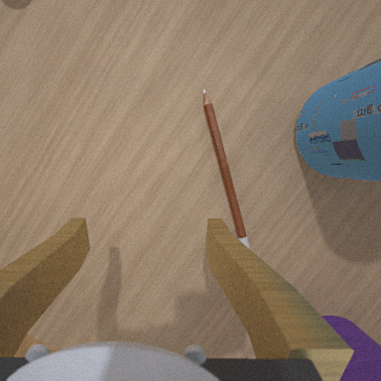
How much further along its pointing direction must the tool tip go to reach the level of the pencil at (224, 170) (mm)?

~58 millimetres

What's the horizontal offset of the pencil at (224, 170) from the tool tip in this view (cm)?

5.6 centimetres to the right

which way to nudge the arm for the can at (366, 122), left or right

right

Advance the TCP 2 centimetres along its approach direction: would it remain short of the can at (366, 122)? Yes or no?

no

